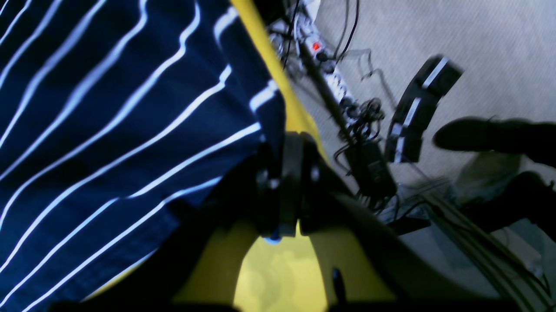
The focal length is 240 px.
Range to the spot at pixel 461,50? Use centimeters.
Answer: 79.9
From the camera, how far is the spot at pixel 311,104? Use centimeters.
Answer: 90.2
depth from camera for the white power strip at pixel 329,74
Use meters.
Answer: 0.751
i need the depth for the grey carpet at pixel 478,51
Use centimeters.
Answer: 79.6
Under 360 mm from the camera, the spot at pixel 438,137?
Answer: nope
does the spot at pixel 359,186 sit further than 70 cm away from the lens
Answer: yep
